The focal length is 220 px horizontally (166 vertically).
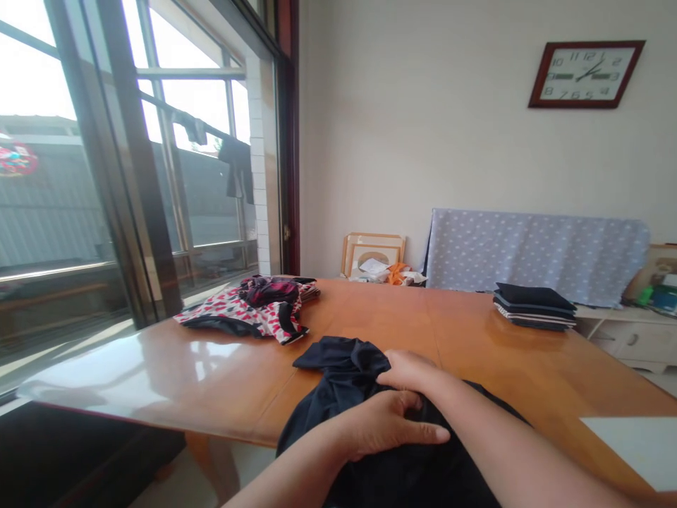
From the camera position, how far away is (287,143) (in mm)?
1496

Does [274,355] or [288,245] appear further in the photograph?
[288,245]

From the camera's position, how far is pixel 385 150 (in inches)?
62.90

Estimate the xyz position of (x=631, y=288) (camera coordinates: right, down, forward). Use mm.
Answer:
(2157, 331, 1308)

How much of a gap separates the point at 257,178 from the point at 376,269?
1.138 metres

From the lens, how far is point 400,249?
1703mm

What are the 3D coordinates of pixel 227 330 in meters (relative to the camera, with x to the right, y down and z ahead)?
(-0.278, 0.263, 0.628)

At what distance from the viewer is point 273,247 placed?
179.0 centimetres

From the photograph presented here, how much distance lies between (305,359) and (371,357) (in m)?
0.138

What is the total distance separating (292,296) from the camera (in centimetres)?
74.7

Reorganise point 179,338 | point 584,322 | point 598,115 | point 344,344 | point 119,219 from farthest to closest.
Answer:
point 584,322
point 598,115
point 119,219
point 179,338
point 344,344

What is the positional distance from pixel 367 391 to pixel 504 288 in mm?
632

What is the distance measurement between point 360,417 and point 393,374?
116 mm

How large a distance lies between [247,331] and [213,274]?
1.555 meters

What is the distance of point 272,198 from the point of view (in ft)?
5.326

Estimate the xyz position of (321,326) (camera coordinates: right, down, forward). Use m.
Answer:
(-0.043, 0.276, 0.654)

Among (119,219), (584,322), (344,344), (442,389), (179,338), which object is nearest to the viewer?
(442,389)

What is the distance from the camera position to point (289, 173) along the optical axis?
1.546 m

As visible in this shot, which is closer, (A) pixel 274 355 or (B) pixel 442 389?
(B) pixel 442 389

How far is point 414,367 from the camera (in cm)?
33.8

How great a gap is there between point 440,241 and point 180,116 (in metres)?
2.239

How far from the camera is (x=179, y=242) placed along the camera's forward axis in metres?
2.838

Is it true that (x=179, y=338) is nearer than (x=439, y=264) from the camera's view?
Yes
